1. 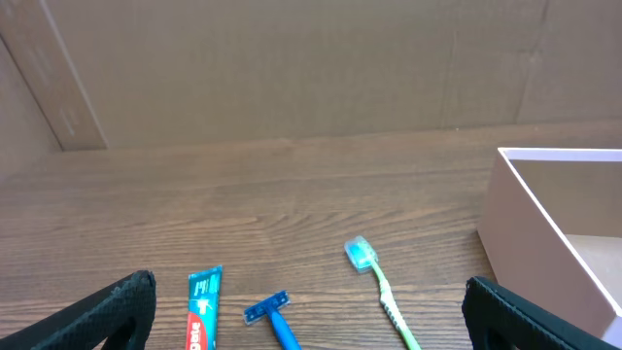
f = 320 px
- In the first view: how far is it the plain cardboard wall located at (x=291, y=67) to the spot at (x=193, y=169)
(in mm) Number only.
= 241
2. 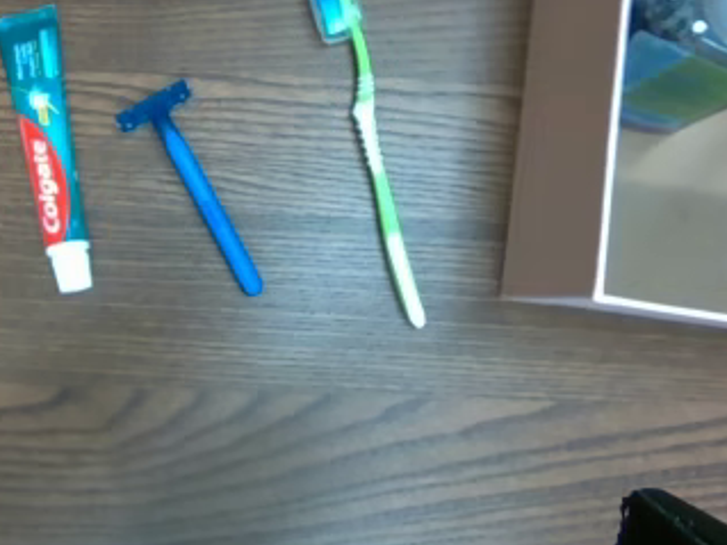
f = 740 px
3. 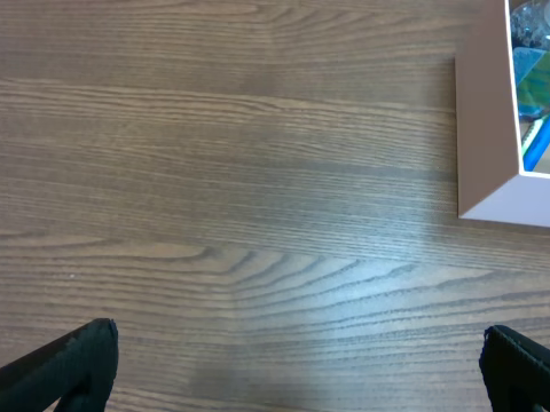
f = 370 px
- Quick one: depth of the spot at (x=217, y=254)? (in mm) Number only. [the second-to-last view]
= 372
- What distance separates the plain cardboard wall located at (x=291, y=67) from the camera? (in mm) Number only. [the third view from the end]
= 546
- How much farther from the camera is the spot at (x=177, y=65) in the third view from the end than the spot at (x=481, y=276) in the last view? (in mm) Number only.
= 233
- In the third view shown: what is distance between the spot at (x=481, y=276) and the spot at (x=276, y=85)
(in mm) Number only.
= 269
